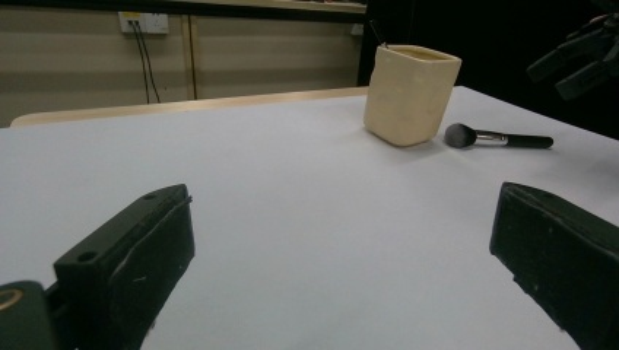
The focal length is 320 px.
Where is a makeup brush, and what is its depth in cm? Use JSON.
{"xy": [463, 136], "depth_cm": 41.1}
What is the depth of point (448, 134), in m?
0.422
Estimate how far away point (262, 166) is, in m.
0.327
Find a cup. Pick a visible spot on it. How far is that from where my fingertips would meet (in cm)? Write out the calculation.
Where the fingertips would meet: at (336, 196), depth ≈ 11.4 cm
Cup: at (415, 70), depth ≈ 34.5 cm
Ahead = object depth - fingertip depth = 34.5 - 11.4 = 23.1 cm
Right of the fingertips ≈ 10.6 cm
Down from the fingertips ≈ -12.2 cm
Distance = sqrt(ahead^2 + right^2 + down^2) = sqrt(23.1^2 + 10.6^2 + (-12.2)^2) = 28.2 cm
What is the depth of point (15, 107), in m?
1.137
